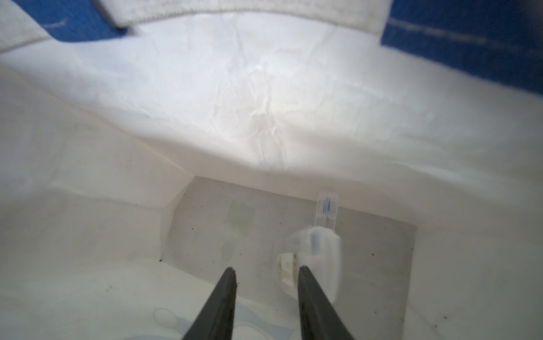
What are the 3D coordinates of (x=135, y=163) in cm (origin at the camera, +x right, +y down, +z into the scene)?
(-12.8, -0.4, 18.5)

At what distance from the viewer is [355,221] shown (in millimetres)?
224

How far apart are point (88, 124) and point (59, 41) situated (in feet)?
0.24

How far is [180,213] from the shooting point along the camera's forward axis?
0.923 ft

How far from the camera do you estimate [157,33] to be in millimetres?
82

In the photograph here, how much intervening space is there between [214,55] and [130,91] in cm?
6.6

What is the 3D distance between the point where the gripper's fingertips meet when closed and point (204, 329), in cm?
4.1

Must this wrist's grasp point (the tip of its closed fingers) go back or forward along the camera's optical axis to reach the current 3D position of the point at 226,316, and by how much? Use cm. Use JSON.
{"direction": "back", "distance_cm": 2.1}

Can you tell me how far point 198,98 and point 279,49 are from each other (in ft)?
0.19

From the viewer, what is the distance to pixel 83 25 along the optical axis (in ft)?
0.26

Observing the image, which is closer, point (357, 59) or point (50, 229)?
point (357, 59)

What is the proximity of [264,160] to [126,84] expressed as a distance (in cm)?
10.7

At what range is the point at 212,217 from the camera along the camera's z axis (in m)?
0.26

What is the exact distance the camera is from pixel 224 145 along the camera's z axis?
0.525ft

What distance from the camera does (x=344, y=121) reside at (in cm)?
9.1

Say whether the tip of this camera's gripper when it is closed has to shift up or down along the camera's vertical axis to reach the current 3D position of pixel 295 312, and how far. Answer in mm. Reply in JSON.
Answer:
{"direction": "down", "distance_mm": 101}

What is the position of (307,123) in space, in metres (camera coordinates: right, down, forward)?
(0.022, -0.024, 0.106)

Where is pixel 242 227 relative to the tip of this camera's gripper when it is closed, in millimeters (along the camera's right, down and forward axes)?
(-33, 21, 156)

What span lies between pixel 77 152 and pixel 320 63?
0.17 meters

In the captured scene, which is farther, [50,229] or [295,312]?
[295,312]

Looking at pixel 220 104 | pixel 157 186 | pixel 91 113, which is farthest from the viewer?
pixel 157 186

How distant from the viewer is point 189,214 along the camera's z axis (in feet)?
0.91

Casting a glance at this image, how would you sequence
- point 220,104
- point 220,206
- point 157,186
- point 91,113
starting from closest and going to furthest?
point 220,104 → point 91,113 → point 157,186 → point 220,206

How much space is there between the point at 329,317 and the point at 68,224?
180 millimetres

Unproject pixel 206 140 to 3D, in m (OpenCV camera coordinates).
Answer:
(-0.051, -0.022, 0.161)

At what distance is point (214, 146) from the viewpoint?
167 mm

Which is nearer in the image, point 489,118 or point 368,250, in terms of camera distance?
point 489,118
